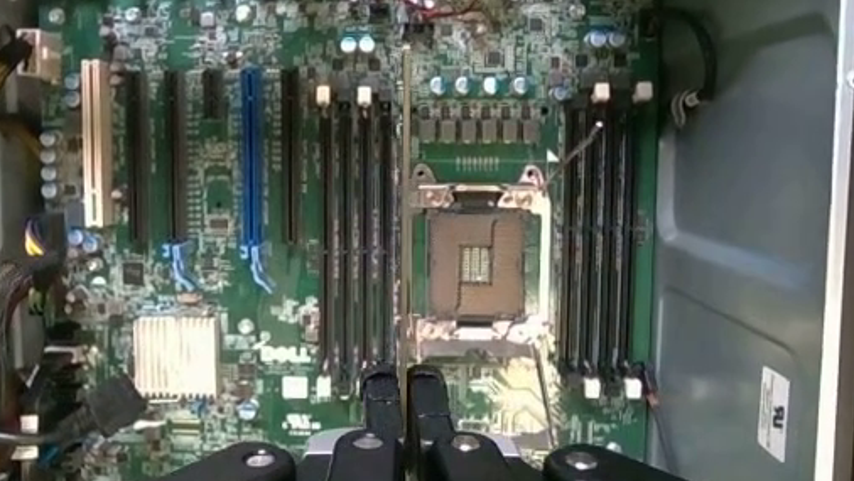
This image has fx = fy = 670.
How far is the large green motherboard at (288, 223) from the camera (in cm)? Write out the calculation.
Actual size ≈ 30.5 cm
Opposite edges: (70, 242), (654, 193)
Size in the image = √((654 − 70)² + (242 − 193)²) = 586 px
Distance from the camera = focal length × actual size ÷ size in the image = 670 × 30.5 ÷ 586 = 34.9 cm
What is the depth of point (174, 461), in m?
0.37
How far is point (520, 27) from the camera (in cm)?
33.7
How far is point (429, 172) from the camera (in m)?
0.34
